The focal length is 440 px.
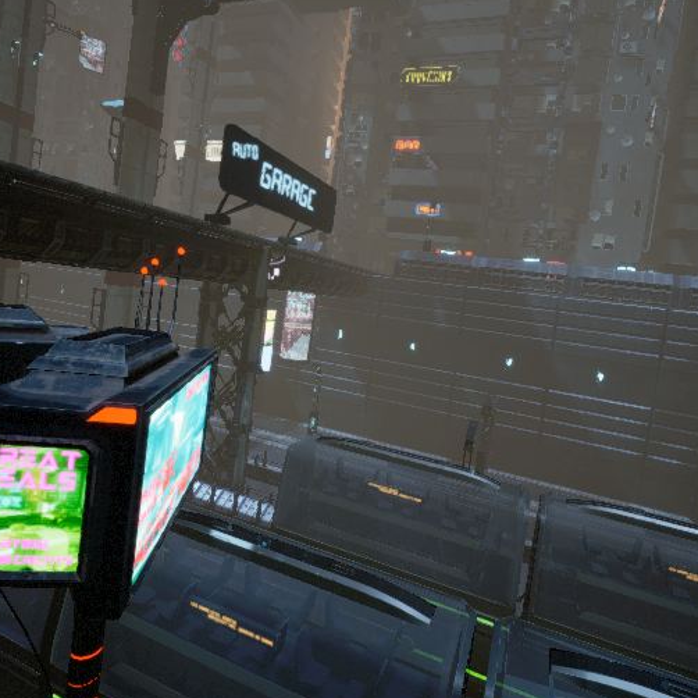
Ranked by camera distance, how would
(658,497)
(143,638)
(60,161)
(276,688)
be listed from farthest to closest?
(60,161), (658,497), (143,638), (276,688)

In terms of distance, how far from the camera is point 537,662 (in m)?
12.6

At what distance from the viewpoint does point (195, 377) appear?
4848 millimetres

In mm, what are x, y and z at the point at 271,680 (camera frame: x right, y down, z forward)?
(-1346, 5939, 8625)

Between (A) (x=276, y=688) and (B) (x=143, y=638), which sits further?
(B) (x=143, y=638)

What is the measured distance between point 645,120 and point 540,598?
39.0 meters

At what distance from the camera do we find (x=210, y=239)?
16453 mm

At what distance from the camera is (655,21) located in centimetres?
3387

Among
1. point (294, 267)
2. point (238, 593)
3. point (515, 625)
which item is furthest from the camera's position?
point (294, 267)

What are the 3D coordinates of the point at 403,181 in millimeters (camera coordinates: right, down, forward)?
(5261, -15852, 40466)

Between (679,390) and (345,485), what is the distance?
846 inches

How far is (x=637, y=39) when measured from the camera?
3452 cm

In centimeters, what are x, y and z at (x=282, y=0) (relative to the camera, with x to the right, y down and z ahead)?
(-675, -3618, 4406)

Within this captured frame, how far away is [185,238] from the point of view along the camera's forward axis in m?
15.5

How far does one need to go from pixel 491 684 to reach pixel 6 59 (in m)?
38.4

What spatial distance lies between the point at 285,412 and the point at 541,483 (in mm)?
19225

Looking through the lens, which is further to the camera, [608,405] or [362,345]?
[362,345]

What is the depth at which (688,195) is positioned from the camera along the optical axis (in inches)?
1400

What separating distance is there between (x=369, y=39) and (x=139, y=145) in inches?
1177

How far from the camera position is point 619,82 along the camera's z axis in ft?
116

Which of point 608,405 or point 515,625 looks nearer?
point 515,625

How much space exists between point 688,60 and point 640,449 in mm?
35890

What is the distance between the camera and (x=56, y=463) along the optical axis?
3192 millimetres
